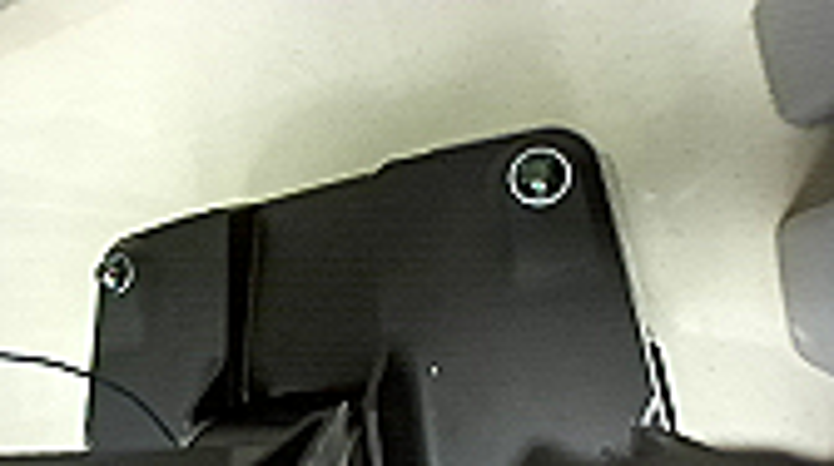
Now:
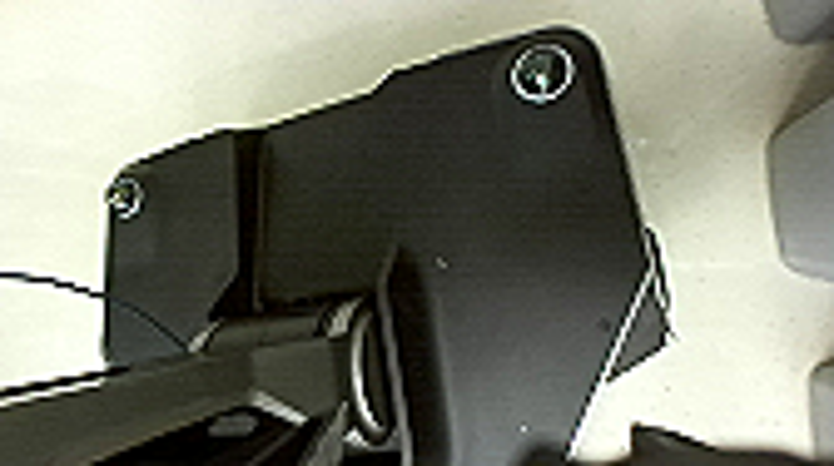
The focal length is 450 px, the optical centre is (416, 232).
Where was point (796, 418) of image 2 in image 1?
out of view
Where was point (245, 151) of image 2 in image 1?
[240, 227]
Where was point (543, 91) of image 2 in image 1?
[540, 195]
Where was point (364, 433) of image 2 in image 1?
out of view
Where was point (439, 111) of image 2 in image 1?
[434, 209]
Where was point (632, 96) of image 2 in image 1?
[636, 172]
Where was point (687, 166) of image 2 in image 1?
[693, 247]
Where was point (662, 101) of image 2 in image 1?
[666, 179]
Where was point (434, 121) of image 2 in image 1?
[428, 219]
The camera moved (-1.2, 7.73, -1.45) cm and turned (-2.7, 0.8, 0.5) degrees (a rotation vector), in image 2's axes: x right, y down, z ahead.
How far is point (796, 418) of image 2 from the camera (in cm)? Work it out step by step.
Match in image 1: out of view, so can't triangulate
Depth ≈ 53.9 cm
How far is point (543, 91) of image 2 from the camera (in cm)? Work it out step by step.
Match in image 1: (540, 195)
Lens distortion: small
With the camera's turn undone = (540, 195) rotated by (2.7, -0.8, -0.5) degrees = (533, 173)
Shift in y = 173 − 91 = 82 px
Pixels from centre = 173 − 232 = -59 px
Depth = (focal length × move down − pixels from centre × move ahead) / shift = (450 × 7.73 − (-59) × (-1.45)) / 82 = (3478.5 − 85.55) / 82 = 3392.95 / 82 = 41.4 cm
